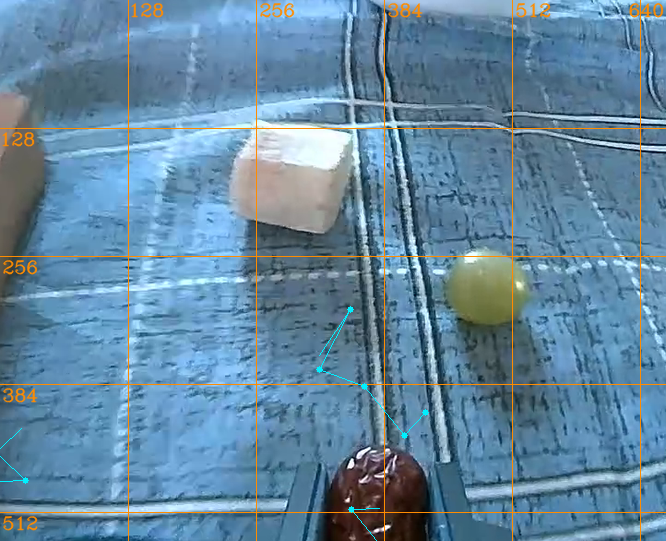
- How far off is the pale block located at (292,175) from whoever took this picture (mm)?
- Approx. 162 mm
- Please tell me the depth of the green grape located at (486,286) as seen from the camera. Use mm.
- Approx. 149 mm
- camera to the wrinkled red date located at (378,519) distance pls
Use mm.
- Approx. 102 mm
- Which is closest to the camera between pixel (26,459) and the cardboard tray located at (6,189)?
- Pixel (26,459)
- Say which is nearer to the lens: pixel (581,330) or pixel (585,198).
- Pixel (581,330)
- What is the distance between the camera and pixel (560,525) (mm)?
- Approx. 118 mm
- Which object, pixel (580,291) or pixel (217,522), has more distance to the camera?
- Pixel (580,291)
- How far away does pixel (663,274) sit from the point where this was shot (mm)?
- Approx. 167 mm
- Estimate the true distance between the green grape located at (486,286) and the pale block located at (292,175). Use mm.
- Approx. 63 mm
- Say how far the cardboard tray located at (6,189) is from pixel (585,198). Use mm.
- Approx. 197 mm
